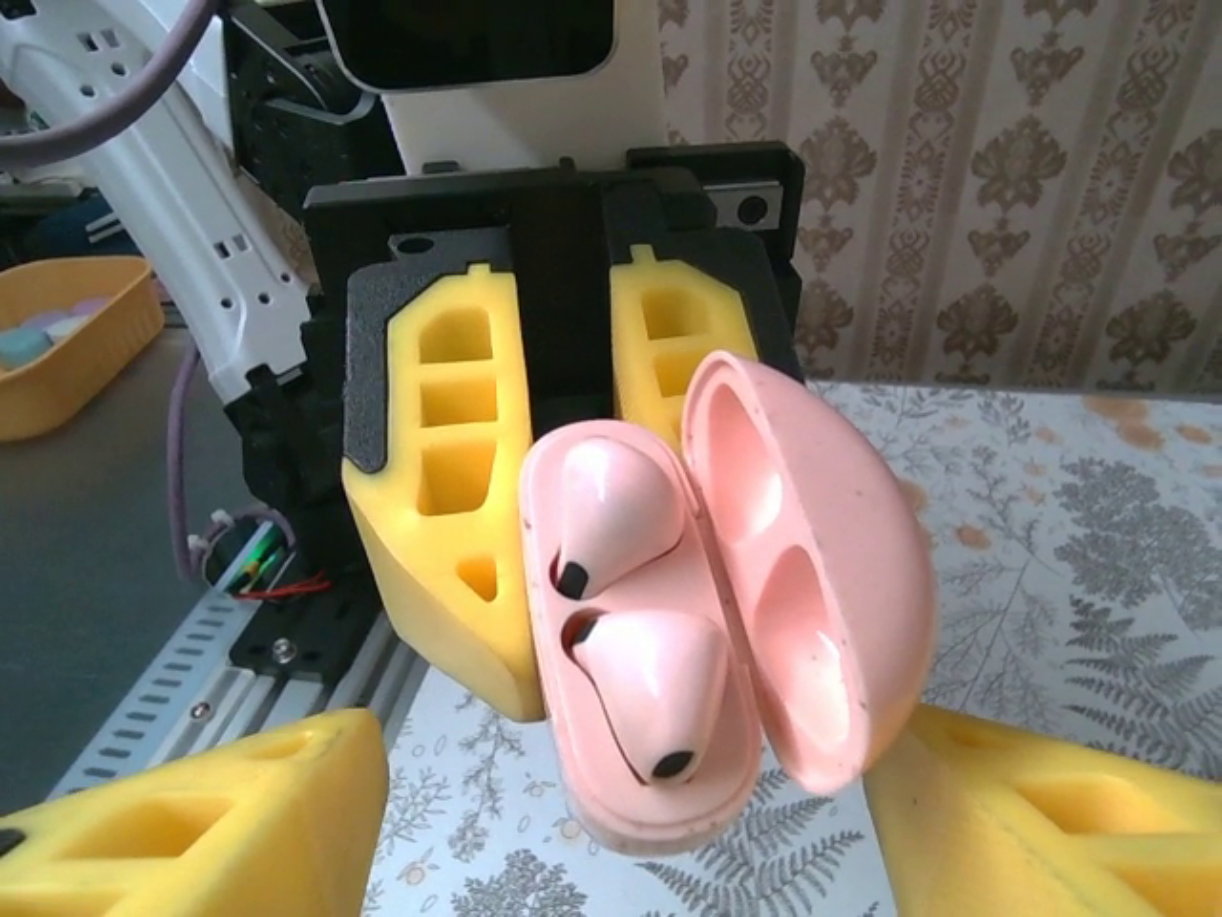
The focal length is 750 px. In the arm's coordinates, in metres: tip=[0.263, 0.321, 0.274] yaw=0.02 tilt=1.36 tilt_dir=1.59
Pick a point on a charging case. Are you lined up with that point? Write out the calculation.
Charging case: at (640, 812)
Going straight down, the gripper lands at: (626, 742)
Gap right in the image ≈ 0.001 m
Gap up in the image ≈ -0.017 m
Image right, in the arm's axes = (cos(yaw), sin(yaw)) = (cos(0.02), sin(0.02)) = (1.000, 0.020)
Image up, in the arm's axes = (-sin(yaw), cos(yaw)) = (-0.020, 1.000)
Move = gap right × image right + gap up × image up = 0.001 × (1.000, 0.020) + (-0.017) × (-0.020, 1.000) = (0.001, -0.017) m
Target = tip + move = (0.263, 0.321) + (0.001, -0.017) = (0.264, 0.304) m
Distance to move = √(0.001² + (-0.017)²) = 0.017 m
Lined up (within 0.02 m)? 0.017 < 0.02, so yes
